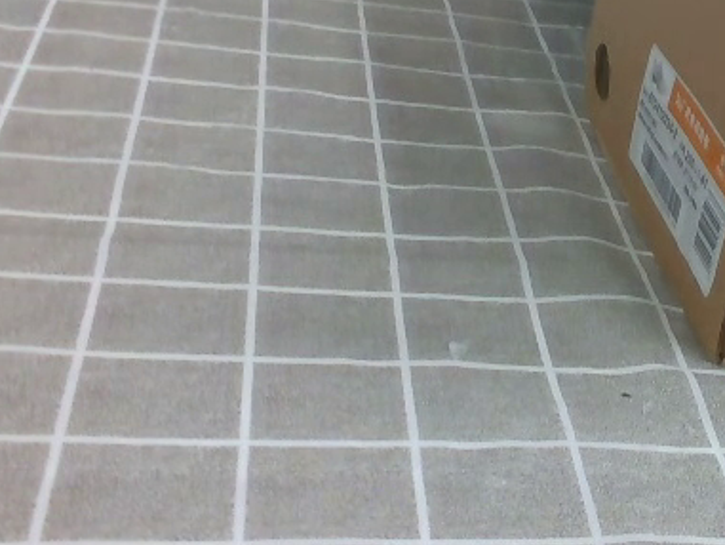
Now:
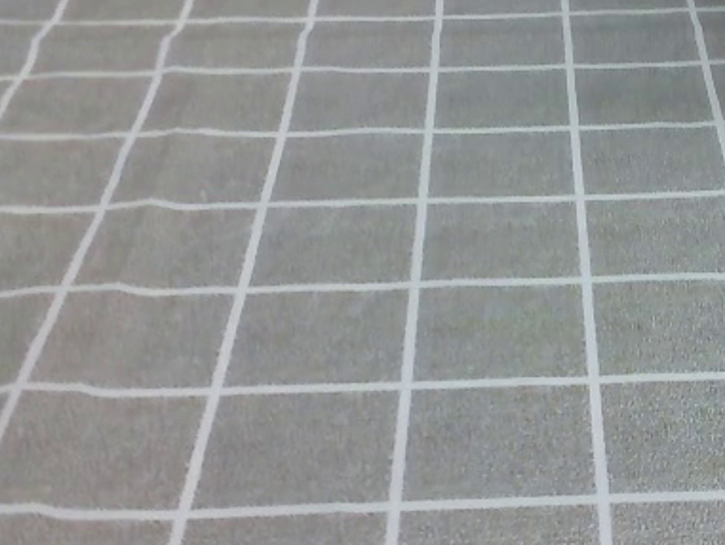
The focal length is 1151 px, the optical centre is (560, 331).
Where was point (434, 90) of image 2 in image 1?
[94, 304]
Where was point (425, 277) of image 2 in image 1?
[46, 536]
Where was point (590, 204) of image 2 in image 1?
[255, 451]
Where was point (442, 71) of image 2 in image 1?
[106, 282]
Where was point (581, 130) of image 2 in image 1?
[255, 362]
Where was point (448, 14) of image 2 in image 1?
[123, 216]
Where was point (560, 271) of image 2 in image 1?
[208, 533]
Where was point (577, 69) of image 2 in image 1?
[260, 291]
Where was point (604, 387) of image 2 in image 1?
out of view
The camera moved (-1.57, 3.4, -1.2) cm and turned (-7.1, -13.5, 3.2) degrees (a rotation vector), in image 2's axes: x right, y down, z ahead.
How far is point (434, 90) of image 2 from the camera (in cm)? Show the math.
Same point in image 1: (94, 304)
Lens distortion: small
Without the rotation = (94, 304) rotated by (7.1, 13.5, -3.2) degrees = (380, 183)
Disparity in y = 183 − 90 = 93 px
Pixels from centre = 183 − 331 = -148 px
Depth = (focal length × move down − pixels from centre × move ahead) / disparity = (1151 × 3.4 − (-148) × (-1.2)) / 93 = (3913.4 − 177.6) / 93 = 3735.8 / 93 = 40.2 cm
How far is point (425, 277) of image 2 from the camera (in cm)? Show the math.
Same point in image 1: (46, 536)
Lens distortion: small
Without the rotation = (46, 536) rotated by (7.1, 13.5, -3.2) degrees = (358, 400)
Disparity in y = 400 − 277 = 123 px
Pixels from centre = 400 − 331 = 69 px
Depth = (focal length × move down − pixels from centre × move ahead) / disparity = (1151 × 3.4 − 69 × (-1.2)) / 123 = (3913.4 − (-82.8)) / 123 = 3996.2 / 123 = 32.5 cm
